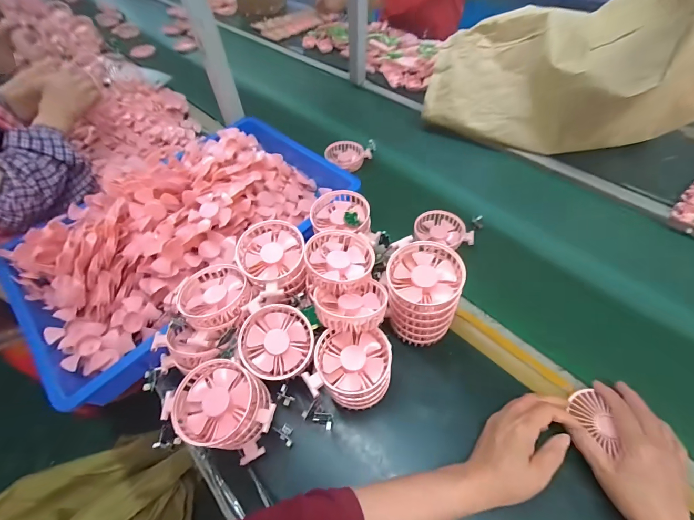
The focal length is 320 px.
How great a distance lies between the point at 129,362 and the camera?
1.435 ft

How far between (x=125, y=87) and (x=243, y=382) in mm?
1039

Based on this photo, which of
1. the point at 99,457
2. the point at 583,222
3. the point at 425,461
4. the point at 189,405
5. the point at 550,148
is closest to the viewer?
the point at 189,405

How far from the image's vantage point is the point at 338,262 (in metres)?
0.422

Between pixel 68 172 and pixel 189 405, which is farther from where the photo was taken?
pixel 68 172

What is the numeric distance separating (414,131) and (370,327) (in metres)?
0.641

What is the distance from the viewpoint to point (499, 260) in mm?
698

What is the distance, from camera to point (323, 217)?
52.7 centimetres

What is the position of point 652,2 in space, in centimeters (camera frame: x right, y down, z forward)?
(63.1, -53.2, 68.4)

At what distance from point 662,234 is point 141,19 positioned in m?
2.061

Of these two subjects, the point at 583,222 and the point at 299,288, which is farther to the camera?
the point at 583,222

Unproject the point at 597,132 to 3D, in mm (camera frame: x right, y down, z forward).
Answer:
(513, -262, 674)

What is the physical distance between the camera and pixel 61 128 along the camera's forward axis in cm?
68.8

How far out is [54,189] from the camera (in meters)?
0.623

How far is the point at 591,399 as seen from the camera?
41.3 cm

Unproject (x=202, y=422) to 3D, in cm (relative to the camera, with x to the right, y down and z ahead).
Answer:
(-16.5, 18.7, 36.4)

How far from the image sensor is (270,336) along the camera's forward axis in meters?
0.410

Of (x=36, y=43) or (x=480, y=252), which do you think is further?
(x=36, y=43)

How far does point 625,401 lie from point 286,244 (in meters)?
0.471

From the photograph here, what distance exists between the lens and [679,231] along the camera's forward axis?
0.589 meters

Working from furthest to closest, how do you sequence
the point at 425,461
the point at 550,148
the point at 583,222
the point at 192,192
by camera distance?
the point at 550,148, the point at 583,222, the point at 192,192, the point at 425,461

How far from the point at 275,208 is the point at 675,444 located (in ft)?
2.042

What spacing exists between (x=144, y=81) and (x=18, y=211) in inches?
24.52
